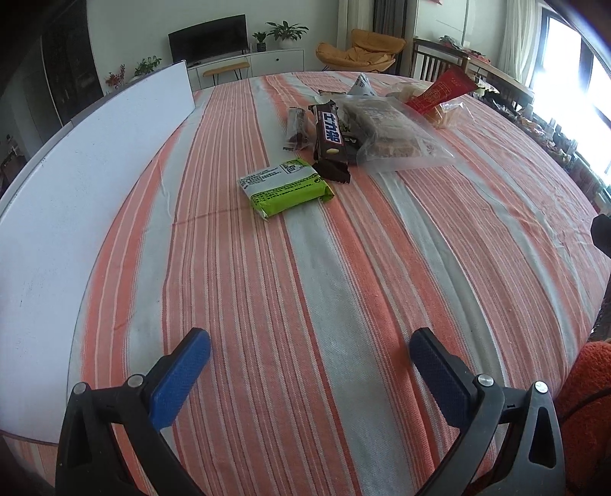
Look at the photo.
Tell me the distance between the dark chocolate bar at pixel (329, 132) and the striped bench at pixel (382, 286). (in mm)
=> 138 mm
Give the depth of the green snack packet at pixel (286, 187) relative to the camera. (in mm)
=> 160 mm
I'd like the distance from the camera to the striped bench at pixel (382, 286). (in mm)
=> 129 mm
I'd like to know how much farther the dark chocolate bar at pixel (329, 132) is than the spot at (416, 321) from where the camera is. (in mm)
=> 63 mm
